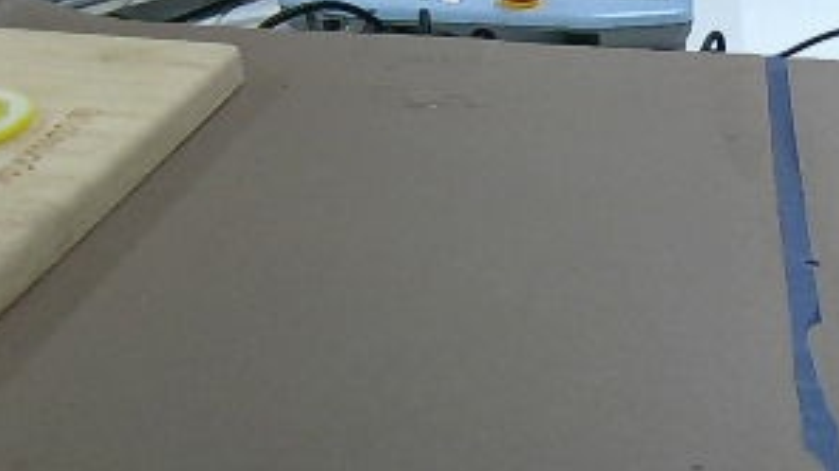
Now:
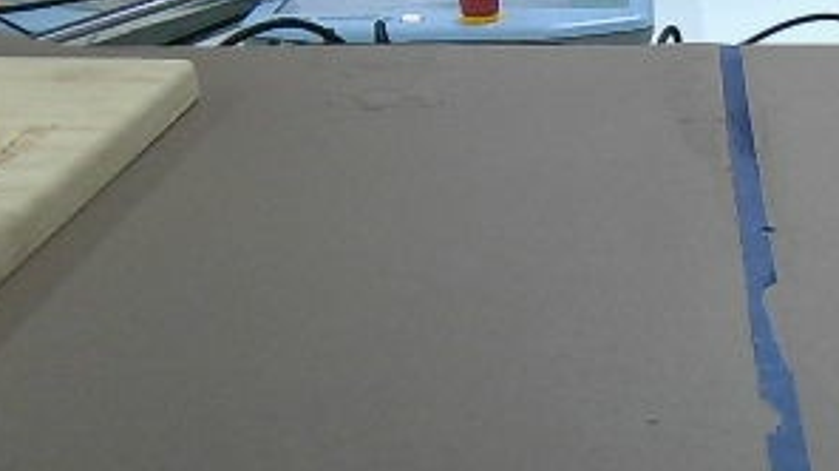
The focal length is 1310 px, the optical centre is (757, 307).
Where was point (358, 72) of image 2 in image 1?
[402, 65]
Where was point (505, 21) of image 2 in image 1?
[545, 7]
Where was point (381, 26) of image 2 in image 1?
[424, 14]
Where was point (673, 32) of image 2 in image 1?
[717, 38]
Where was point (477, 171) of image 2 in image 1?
[522, 181]
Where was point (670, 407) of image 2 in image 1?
[713, 452]
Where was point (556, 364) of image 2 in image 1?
[600, 398]
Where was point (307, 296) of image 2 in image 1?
[350, 308]
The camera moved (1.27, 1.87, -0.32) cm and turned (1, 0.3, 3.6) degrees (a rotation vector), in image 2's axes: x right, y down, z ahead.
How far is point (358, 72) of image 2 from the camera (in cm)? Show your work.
Match in image 1: (402, 65)
Lens distortion: small
Corrected for the turn = (402, 65) rotated by (-1, -0.3, -3.6) degrees = (382, 111)
Parallax in y = 111 - 72 = 39 px
Pixels from centre = 111 - 307 = -196 px
Depth = (focal length * move down - pixels from centre * move ahead) / parallax = (1310 * 1.87 - (-196) * (-0.32)) / 39 = (2449.7 - 62.72) / 39 = 2386.98 / 39 = 61.2 cm
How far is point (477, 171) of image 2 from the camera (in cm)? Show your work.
Match in image 1: (522, 181)
Lens distortion: small
Corrected for the turn = (522, 181) rotated by (-1, -0.3, -3.6) degrees = (509, 219)
Parallax in y = 219 - 171 = 48 px
Pixels from centre = 219 - 307 = -88 px
Depth = (focal length * move down - pixels from centre * move ahead) / parallax = (1310 * 1.87 - (-88) * (-0.32)) / 48 = (2449.7 - 28.16) / 48 = 2421.54 / 48 = 50.4 cm
